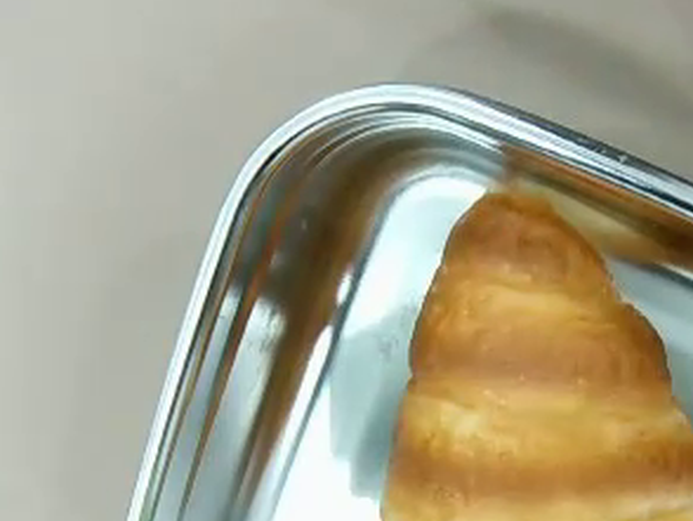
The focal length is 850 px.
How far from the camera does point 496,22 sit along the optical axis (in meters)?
0.171

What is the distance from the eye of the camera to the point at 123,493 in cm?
21.3

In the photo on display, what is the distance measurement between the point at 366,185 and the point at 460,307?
0.123ft

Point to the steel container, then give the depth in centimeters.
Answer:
[225,406], 16.0 centimeters

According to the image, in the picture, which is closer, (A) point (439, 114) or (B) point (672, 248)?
(A) point (439, 114)

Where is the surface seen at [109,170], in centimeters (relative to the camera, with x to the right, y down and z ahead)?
(-5.7, -2.2, 19.9)

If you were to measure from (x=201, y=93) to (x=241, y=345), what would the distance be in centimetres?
6.5

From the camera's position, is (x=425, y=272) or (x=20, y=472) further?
(x=20, y=472)

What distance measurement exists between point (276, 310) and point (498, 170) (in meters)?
0.051

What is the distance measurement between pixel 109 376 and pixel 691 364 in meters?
0.138

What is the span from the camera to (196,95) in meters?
0.191

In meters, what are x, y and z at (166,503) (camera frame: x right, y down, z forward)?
(-0.034, 0.043, 0.149)

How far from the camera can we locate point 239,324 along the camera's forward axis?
0.151 metres

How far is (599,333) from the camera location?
0.483 ft

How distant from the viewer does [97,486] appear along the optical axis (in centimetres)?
21.4

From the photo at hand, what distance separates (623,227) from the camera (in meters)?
0.162

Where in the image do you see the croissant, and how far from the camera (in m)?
[545, 500], 0.141 m

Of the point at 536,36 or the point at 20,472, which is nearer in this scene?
the point at 536,36

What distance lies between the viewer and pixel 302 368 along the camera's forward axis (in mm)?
187
